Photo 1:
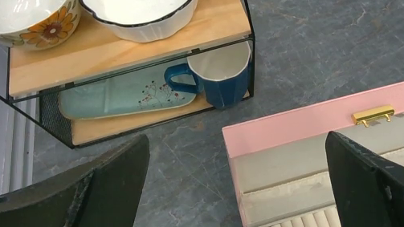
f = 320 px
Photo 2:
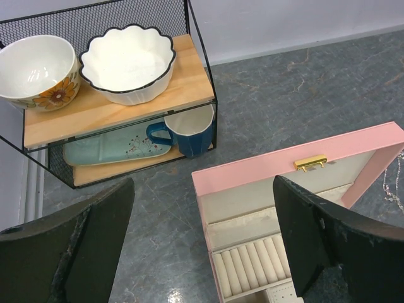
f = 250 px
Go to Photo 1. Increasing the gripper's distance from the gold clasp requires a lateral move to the left.
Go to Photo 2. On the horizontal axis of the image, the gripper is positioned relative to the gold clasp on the left.
